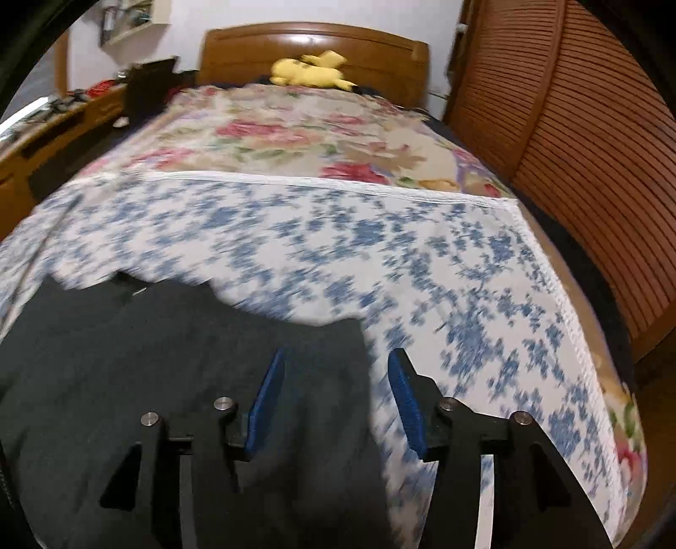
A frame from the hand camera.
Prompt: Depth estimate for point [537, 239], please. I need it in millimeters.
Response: 398 millimeters, roughly.

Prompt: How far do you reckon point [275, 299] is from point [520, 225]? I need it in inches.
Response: approx 18.5 inches

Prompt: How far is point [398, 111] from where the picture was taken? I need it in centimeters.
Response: About 115.2 centimeters from the camera.

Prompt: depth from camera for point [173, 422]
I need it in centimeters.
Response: 6.3 centimeters.

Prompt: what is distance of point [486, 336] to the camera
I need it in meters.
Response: 0.284 meters, roughly.

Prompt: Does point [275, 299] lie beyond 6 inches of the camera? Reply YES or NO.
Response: YES

